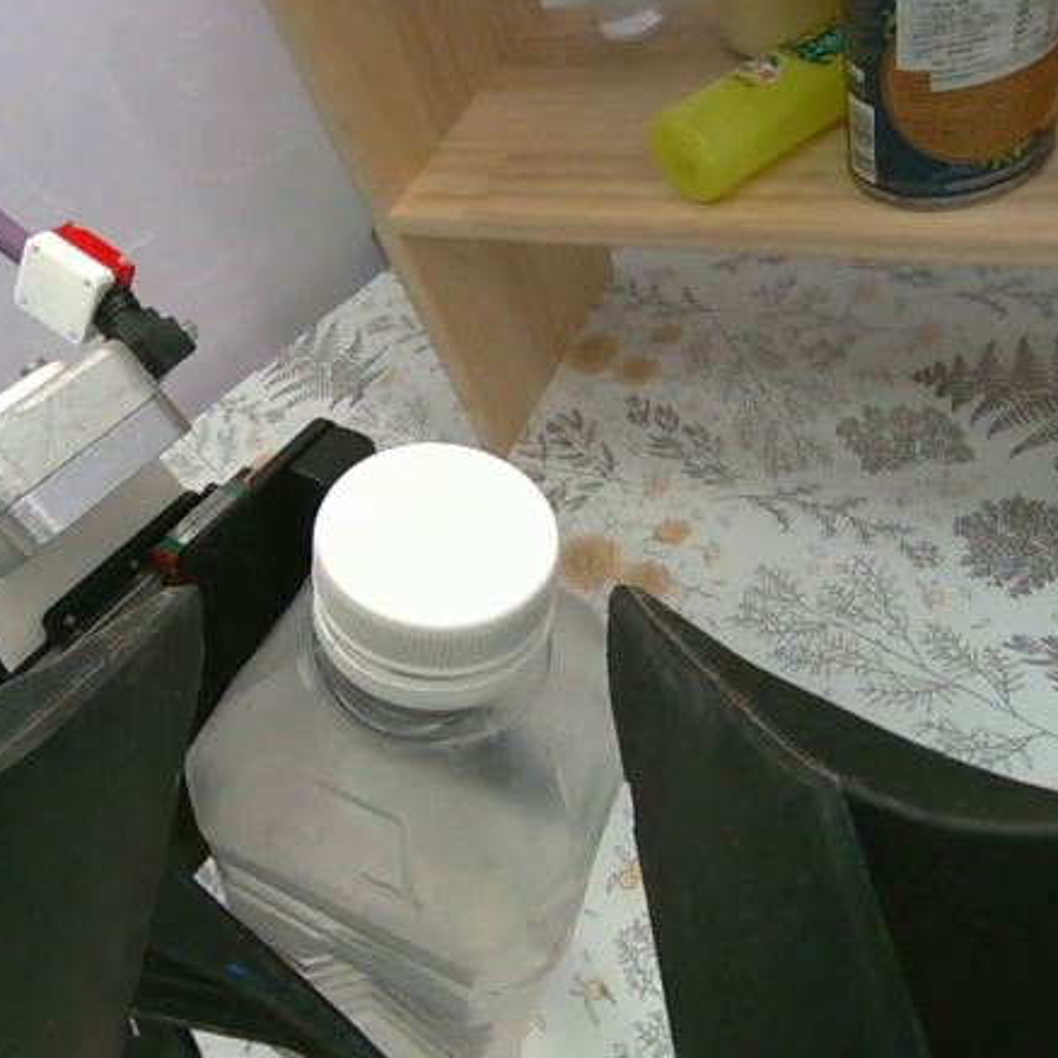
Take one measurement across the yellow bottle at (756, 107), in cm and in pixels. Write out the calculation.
Actual span ~ 4.1 cm
Edge pixels: (735, 71), (784, 155)
Span in the image = sqrt((784 - 735)**2 + (155 - 71)**2) = 97 px
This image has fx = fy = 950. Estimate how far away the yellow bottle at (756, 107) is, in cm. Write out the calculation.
Distance from the camera = focal length * actual span / span in the image = 950 * 4.1 / 97 = 40.2 cm
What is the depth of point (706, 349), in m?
0.659
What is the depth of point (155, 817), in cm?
12.3
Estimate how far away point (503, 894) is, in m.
0.161
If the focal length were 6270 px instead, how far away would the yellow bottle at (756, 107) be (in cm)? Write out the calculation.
Distance from the camera = focal length * actual span / span in the image = 6270 * 4.1 / 97 = 265.0 cm
